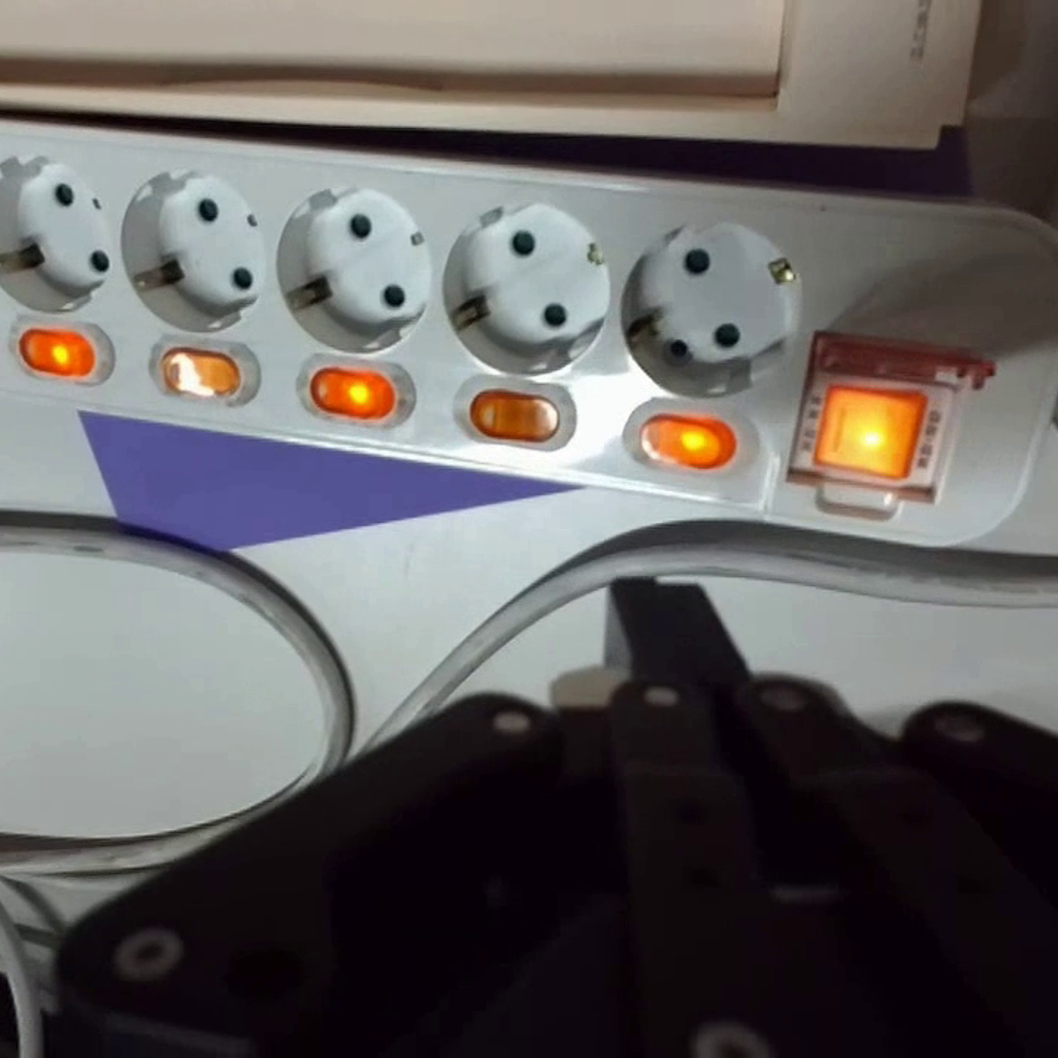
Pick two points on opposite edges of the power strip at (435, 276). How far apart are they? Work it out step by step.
Physical size ≈ 7.2 cm
Edge pixels: (420, 460), (446, 162)
Size in pixels = √((446 − 420)² + (460 − 162)²) = 299 px
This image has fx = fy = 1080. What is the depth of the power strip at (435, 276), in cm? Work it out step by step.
Depth = focal length × physical size / size in pixels = 1080 × 7.2 / 299 = 26.0 cm
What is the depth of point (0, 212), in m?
0.284
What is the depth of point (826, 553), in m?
0.288
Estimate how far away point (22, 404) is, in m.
0.341
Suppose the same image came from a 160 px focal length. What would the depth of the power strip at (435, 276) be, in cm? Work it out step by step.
Depth = focal length × physical size / size in pixels = 160 × 7.2 / 299 = 3.9 cm
